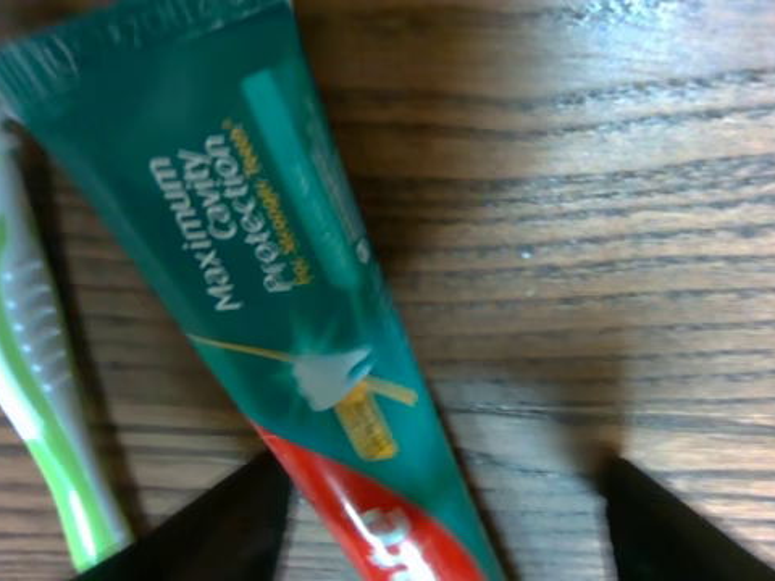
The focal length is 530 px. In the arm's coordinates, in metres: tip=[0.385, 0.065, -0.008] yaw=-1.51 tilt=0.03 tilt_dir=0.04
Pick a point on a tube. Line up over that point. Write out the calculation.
Tube: at (159, 89)
Spot straight below the gripper: (439, 477)
Gap right in the picture ≈ -0.028 m
Gap up in the picture ≈ 0.067 m
Picture right, in the arm's axes = (cos(yaw), sin(yaw)) = (cos(-1.51), sin(-1.51)) = (0.061, -0.998)
Picture up, in the arm's axes = (-sin(yaw), cos(yaw)) = (0.998, 0.061)
Move = gap right · picture right + gap up · picture up = -0.028 · (0.061, -0.998) + 0.067 · (0.998, 0.061) = (0.065, 0.032) m
Goal = tip + move = (0.385, 0.065) + (0.065, 0.032) = (0.450, 0.097) m
Length of the move = √(0.065² + 0.032²) = 0.072 m
Lined up already (within 0.02 m)? 0.072 ≥ 0.02, so no
